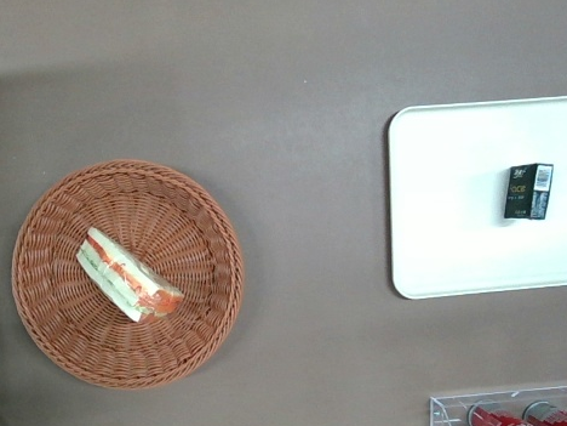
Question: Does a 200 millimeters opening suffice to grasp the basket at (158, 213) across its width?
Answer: no

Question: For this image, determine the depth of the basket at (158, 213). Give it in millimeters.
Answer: roughly 630 millimeters

